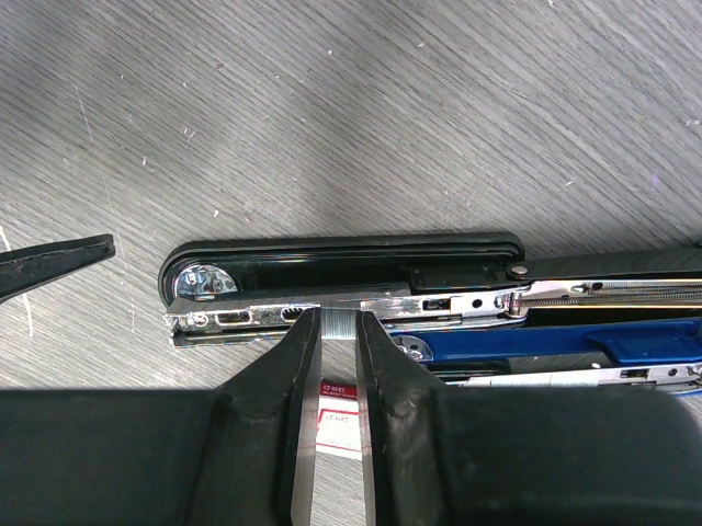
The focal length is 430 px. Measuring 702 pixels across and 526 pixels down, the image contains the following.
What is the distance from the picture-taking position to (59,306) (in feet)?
0.67

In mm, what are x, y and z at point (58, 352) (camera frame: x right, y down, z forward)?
(-144, 42, 214)

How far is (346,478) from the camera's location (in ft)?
0.80

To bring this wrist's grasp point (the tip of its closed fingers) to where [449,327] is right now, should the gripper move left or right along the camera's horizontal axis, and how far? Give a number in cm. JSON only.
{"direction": "right", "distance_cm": 4.3}

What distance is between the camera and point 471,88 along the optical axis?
0.524ft

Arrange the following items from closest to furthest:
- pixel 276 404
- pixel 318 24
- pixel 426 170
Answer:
1. pixel 276 404
2. pixel 318 24
3. pixel 426 170

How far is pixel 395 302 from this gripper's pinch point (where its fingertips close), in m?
0.03

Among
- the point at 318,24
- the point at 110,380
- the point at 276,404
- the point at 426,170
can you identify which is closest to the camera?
the point at 276,404

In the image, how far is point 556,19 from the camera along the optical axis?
0.15m

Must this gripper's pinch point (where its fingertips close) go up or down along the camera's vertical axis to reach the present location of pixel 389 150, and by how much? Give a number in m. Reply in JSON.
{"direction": "up", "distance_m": 0.064}

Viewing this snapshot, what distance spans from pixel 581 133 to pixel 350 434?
0.17 m

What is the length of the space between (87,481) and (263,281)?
15.6cm

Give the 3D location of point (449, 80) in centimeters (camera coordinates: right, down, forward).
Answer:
(3.9, -7.0, 15.9)

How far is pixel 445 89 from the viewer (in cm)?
16.0

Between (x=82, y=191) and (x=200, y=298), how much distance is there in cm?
6.8

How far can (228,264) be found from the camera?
0.595ft

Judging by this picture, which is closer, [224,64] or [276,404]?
[276,404]

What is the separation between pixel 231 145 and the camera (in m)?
0.17

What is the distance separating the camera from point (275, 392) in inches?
3.03

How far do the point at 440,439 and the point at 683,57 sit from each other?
7.34 inches

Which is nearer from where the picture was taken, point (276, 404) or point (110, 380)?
point (276, 404)

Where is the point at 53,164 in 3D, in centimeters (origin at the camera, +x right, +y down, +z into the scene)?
(-12.0, -4.2, 17.5)

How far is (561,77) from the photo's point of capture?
15.7 cm

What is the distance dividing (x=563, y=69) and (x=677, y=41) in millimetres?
39

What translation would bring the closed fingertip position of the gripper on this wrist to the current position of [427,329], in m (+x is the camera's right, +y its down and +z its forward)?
(0.035, 0.007, 0.022)

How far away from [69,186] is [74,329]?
0.07m
